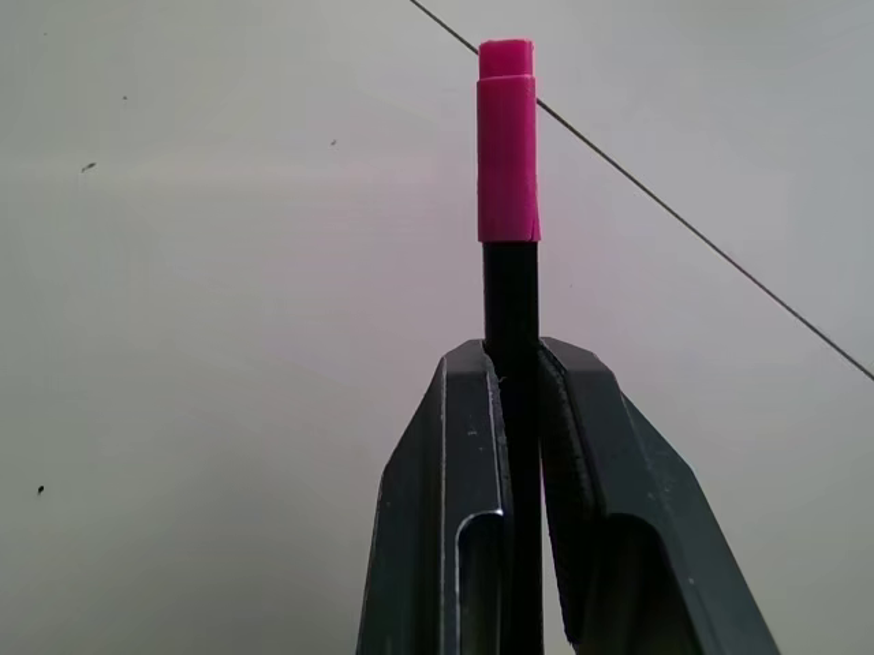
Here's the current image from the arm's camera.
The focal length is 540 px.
The bright pink cap: how long in mm?

32

Need depth of the bright pink cap from the camera. I need it in mm.

86

Give the 3D distance separating the thin black marker and the bright pink cap. I need it in mm.

24

